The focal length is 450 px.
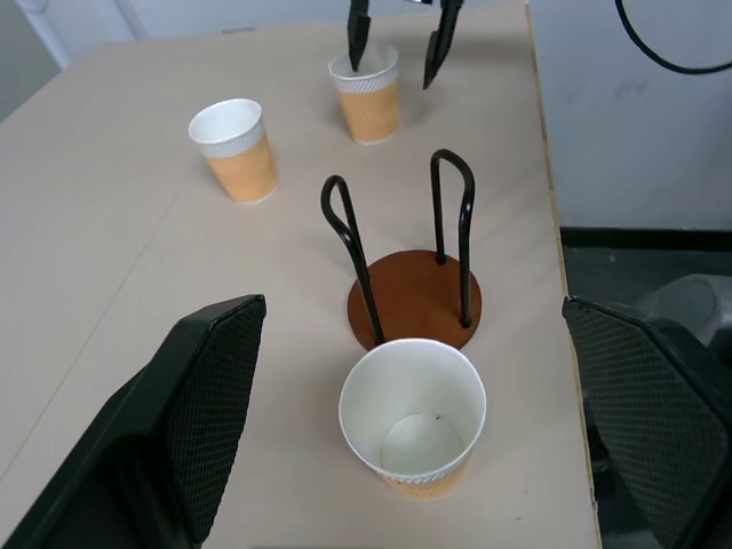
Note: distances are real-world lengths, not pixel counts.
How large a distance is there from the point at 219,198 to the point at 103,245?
0.427 feet

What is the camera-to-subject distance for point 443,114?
1.662 ft

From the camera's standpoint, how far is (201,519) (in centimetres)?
7.1

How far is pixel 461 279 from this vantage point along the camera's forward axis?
29.8 centimetres

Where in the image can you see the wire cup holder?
(413,279)

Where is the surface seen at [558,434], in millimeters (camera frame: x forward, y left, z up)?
(288, -124, -101)

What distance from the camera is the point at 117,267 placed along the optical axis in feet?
1.48

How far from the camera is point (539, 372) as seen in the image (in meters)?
0.31

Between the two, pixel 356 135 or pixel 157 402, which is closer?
pixel 157 402

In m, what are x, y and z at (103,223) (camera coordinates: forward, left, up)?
(0.496, 0.291, 0.059)

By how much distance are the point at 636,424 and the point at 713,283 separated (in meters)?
0.47

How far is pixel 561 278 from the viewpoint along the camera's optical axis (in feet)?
1.16

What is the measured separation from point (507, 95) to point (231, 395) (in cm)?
51.7

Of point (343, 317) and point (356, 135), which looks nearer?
point (343, 317)

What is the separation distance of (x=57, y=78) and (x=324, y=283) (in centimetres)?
72.8

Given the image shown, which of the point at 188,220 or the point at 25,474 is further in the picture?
the point at 188,220

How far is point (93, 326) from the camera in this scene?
0.41 metres

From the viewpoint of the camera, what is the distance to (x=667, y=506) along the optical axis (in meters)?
0.07
